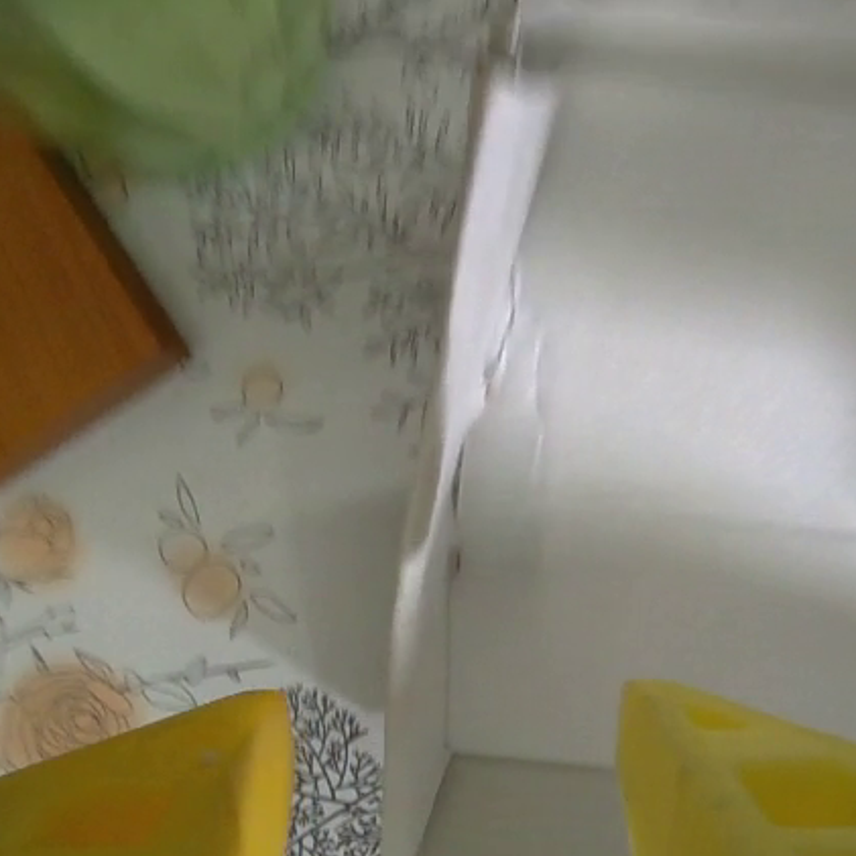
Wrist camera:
Compared with panning left, does panning the camera right carry more or less chance of the blurred green cup near (169, 39) blocking the middle of the view?
Answer:
Less
In a per-half count of items, which half's total, right or left, does the blurred green cup near (169, 39) add to?
Answer:
Left
